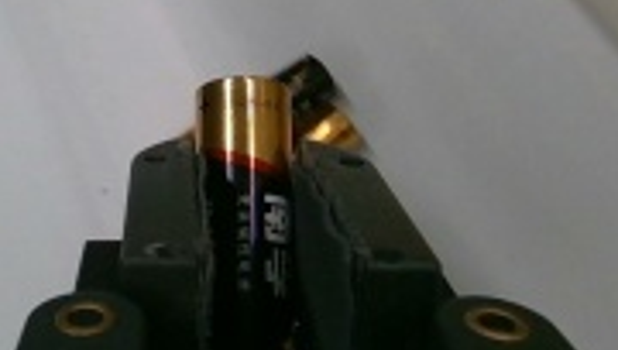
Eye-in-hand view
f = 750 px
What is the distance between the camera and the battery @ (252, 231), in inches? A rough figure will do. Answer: approx. 4 inches
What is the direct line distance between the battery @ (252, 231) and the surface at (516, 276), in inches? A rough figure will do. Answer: approx. 4 inches
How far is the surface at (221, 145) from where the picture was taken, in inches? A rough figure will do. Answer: approx. 4 inches
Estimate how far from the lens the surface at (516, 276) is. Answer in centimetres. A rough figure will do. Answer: approx. 19 centimetres
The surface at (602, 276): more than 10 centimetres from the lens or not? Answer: yes
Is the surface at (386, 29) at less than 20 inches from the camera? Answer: yes
